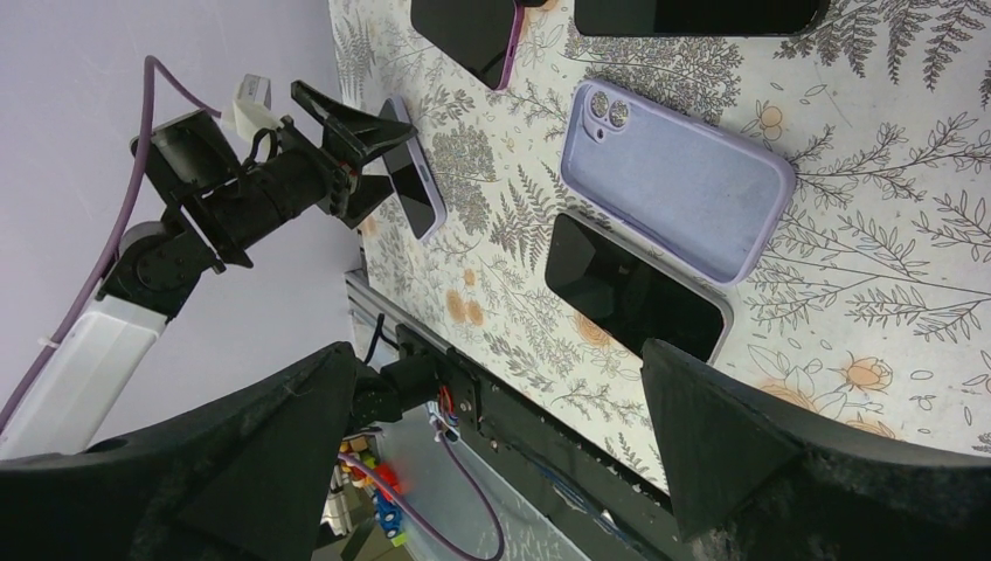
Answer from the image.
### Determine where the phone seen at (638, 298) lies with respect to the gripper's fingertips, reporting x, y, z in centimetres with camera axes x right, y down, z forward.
(9.4, -1.0, 19.0)

